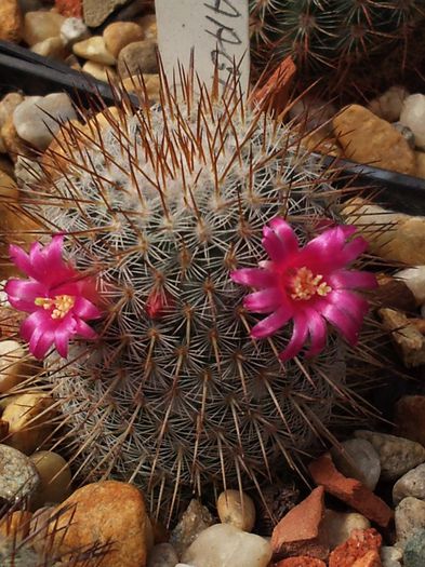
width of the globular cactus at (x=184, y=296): 47 mm.
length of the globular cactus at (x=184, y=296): 67 mm.
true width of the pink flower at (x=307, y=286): 21 mm.
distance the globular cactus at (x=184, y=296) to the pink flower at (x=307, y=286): 20 mm.
